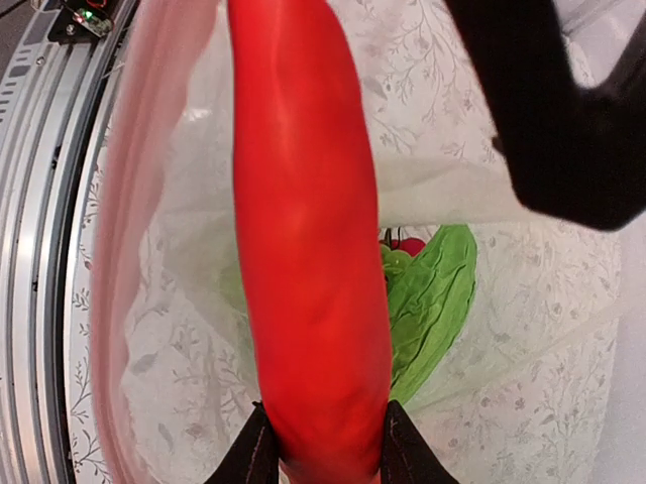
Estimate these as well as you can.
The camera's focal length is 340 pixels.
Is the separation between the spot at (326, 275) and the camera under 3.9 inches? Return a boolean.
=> True
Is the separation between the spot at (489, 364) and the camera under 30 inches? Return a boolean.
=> True
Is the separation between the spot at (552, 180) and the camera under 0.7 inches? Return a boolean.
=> False
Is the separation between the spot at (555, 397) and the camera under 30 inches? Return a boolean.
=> True
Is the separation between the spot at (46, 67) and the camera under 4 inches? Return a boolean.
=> False
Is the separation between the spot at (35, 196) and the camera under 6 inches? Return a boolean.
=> False
